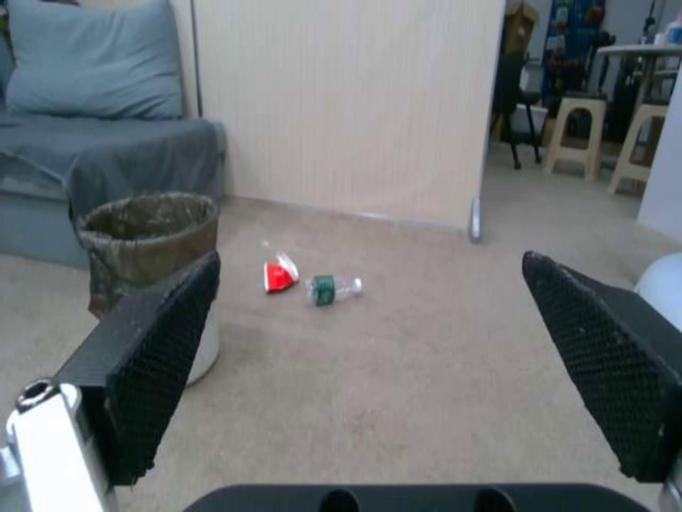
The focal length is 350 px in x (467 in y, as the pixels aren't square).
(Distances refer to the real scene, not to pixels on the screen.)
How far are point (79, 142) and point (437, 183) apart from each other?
1.291m

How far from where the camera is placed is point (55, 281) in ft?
3.324

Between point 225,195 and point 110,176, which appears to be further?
point 225,195

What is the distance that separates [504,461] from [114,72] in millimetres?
1702

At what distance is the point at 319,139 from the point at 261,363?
1.003m

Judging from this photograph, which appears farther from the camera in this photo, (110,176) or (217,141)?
(217,141)

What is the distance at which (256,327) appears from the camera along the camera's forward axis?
2.826ft

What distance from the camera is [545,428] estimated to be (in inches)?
24.89

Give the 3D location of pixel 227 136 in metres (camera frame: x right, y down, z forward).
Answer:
(-0.550, -0.440, 1.673)

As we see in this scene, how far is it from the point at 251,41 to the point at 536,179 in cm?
209.0

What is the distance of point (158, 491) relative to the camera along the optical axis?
19.72 inches

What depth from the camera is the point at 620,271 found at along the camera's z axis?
124.8 centimetres

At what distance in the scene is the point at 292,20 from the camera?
1.446 m

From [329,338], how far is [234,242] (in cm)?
60.6

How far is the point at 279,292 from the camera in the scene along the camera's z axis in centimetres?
100.3

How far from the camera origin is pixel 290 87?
153.3 centimetres

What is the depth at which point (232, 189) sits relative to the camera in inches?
68.75

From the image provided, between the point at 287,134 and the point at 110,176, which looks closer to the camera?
the point at 110,176

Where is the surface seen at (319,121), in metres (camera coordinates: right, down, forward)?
(-0.097, -0.454, 1.549)

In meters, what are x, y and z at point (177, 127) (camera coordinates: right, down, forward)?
(-0.663, -0.395, 1.400)

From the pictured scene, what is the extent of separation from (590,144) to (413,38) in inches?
78.71
